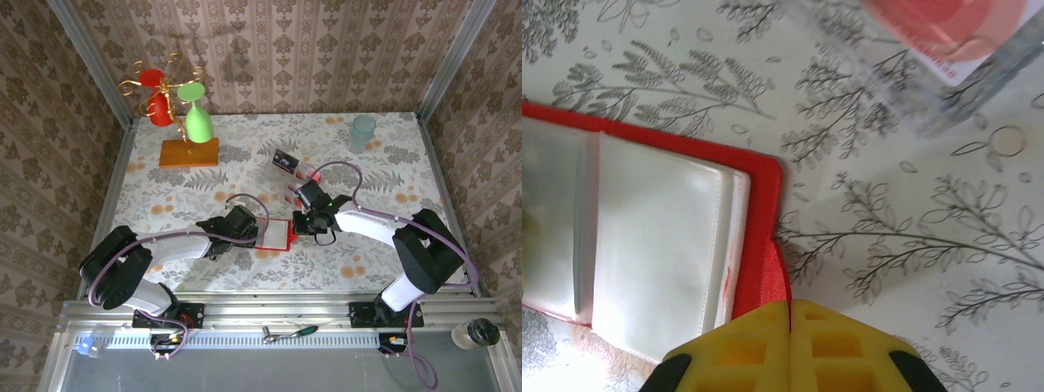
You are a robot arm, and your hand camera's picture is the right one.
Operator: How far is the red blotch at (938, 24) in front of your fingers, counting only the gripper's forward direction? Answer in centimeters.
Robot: 3.5 centimeters more.
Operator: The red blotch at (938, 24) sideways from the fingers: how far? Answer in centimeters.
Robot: Roughly 4.4 centimeters right.
